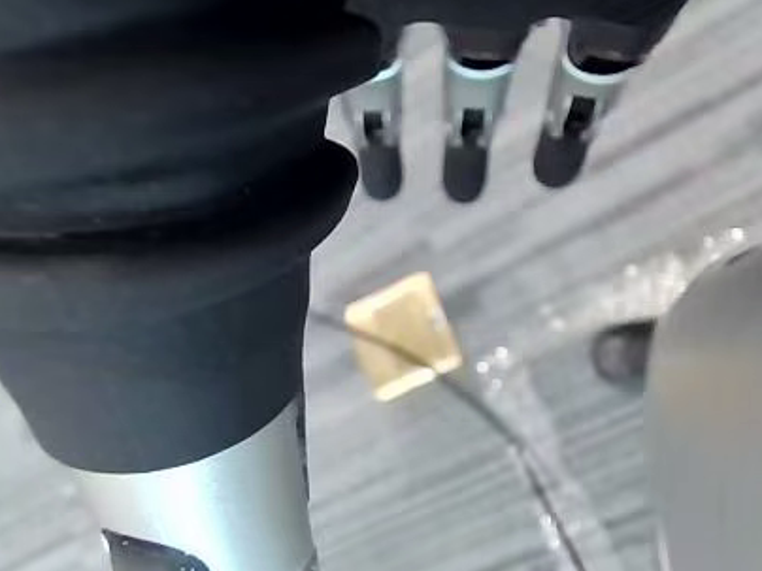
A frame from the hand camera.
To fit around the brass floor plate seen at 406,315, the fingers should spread 12.1 centimeters.
